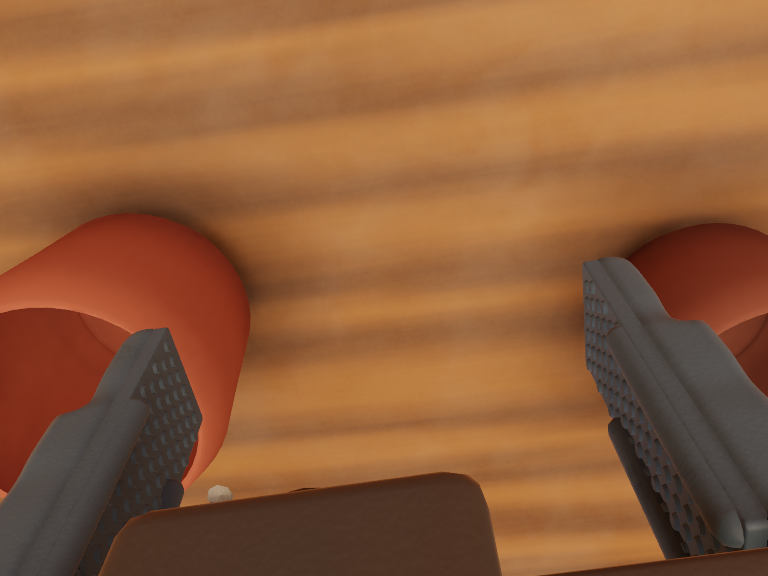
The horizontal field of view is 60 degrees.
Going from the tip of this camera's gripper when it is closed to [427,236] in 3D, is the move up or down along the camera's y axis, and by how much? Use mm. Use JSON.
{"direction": "up", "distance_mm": 35}

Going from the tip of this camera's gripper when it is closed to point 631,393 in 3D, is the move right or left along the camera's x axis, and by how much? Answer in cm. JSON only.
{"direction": "right", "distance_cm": 4.6}

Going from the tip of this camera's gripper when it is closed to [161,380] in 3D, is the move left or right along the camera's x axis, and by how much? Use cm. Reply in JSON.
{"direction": "left", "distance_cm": 4.8}

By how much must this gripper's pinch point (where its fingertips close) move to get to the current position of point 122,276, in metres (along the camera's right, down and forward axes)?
(-0.079, -0.017, 0.045)

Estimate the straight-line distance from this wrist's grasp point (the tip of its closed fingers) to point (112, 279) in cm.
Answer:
9.3

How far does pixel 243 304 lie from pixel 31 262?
0.079 metres

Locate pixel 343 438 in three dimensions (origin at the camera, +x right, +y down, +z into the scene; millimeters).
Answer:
(-20, 73, 323)

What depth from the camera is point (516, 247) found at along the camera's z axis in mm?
279

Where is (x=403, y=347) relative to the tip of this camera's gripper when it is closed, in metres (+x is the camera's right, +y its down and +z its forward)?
(0.010, 0.014, 0.143)

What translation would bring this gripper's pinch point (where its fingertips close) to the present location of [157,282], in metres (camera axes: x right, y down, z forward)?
(-0.071, -0.015, 0.053)

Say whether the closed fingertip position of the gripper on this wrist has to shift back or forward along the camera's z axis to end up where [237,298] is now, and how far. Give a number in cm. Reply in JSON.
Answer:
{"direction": "forward", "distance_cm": 9.9}

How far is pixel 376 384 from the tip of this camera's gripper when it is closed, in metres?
0.155

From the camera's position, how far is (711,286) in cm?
21.3

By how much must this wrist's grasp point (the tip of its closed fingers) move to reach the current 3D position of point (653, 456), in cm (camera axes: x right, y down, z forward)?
(4.8, 1.6, -4.1)

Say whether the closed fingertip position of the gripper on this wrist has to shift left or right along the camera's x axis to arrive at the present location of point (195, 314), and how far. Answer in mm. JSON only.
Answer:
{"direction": "left", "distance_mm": 60}

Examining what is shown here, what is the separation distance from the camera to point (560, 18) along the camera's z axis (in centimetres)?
24.0

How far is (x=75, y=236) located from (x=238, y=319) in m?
0.063

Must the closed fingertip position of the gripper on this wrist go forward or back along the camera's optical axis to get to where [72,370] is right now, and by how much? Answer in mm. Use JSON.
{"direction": "forward", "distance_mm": 121}

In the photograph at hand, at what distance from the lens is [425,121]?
10.09 inches

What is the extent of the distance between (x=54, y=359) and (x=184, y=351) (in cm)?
10.3
